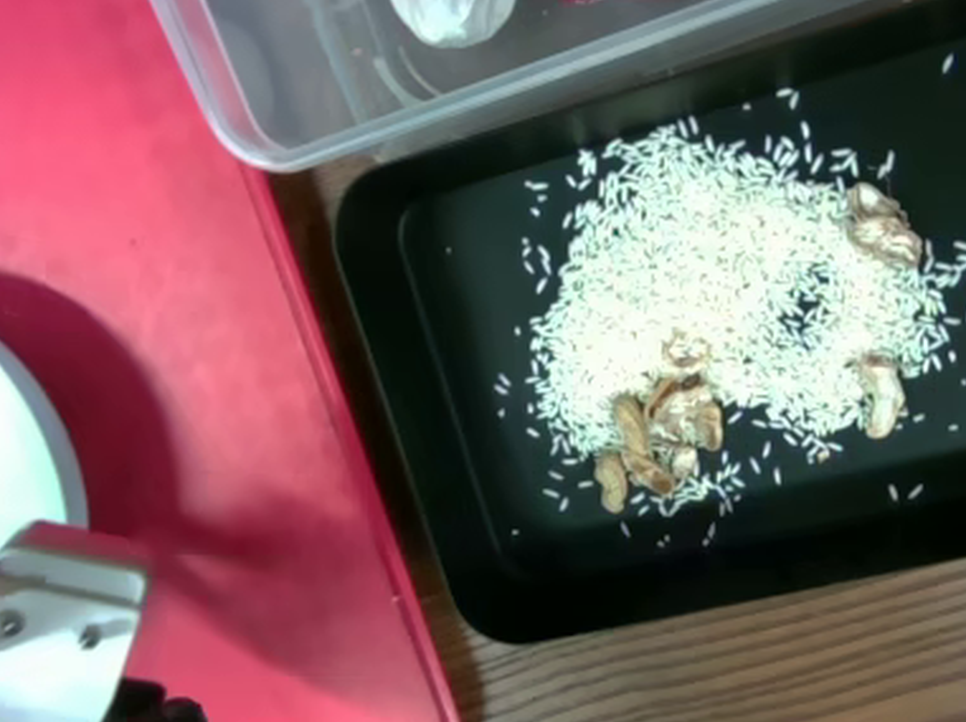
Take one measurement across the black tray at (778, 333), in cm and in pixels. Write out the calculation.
True size ≈ 19.8 cm
Endpoints: (724, 63), (829, 582)
Apparent size = √((829 − 724)² + (582 − 63)²) = 530 px
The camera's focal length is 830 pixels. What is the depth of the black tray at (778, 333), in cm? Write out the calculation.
Distance = focal length × true size / apparent size = 830 × 19.8 / 530 = 31.0 cm
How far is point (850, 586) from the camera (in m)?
0.343
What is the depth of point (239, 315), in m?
0.340
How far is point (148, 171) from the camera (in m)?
0.329
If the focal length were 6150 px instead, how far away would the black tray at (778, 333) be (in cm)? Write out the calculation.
Distance = focal length × true size / apparent size = 6150 × 19.8 / 530 = 229.8 cm
